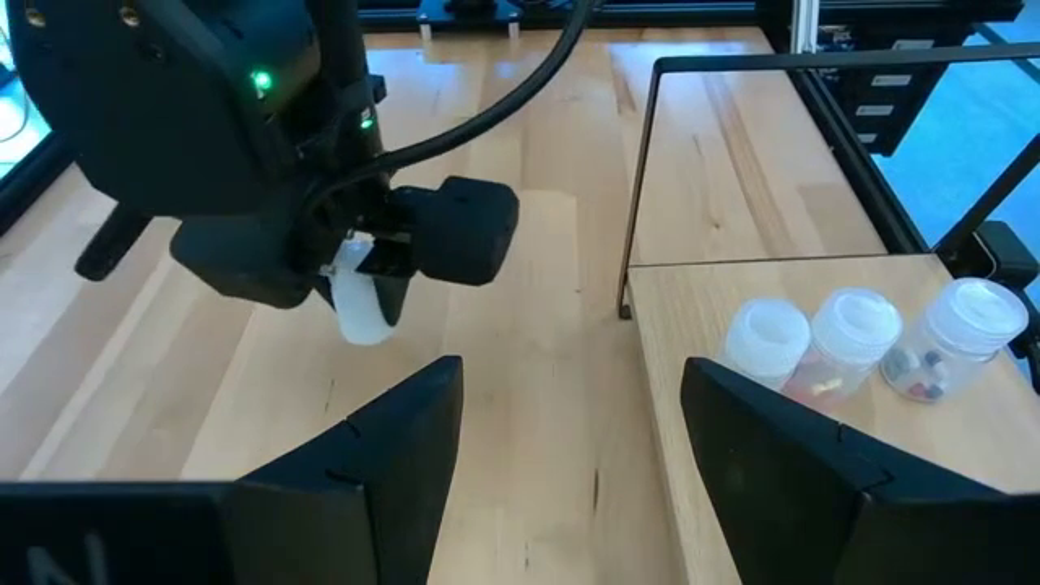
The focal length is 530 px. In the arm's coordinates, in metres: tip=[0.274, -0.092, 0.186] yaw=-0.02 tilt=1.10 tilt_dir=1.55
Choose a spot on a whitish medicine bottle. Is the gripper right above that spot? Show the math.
Whitish medicine bottle: at (361, 306)
Spot straight below the gripper: below the image
Gap right in the image ~ -0.107 m
Gap up in the image ~ 0.149 m
Image right, in the arm's axes = (cos(yaw), sin(yaw)) = (cos(-0.02), sin(-0.02)) = (1.000, -0.020)
Image up, in the arm's axes = (-sin(yaw), cos(yaw)) = (0.020, 1.000)
Move = gap right * image right + gap up * image up = -0.107 * (1.000, -0.020) + 0.149 * (0.020, 1.000) = (-0.104, 0.151) m
New position = tip + move = (0.274, -0.092) + (-0.104, 0.151) = (0.170, 0.059) m
Distance to move = sqrt((-0.104)**2 + 0.151**2) = 0.183 m
Lined up (within 0.02 m)? 0.183 >= 0.02, so no
